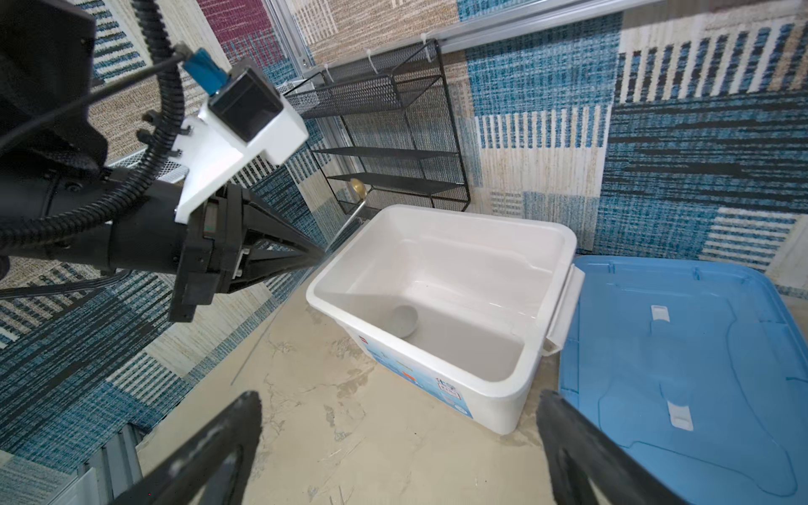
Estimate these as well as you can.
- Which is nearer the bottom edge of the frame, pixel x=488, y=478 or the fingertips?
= pixel x=488, y=478
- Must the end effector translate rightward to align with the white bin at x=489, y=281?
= yes
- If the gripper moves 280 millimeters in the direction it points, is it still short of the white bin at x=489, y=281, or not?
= yes
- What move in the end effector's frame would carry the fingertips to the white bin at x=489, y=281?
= right: 161 millimeters; down: 182 millimeters; forward: 354 millimeters
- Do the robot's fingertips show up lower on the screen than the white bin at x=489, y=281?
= yes
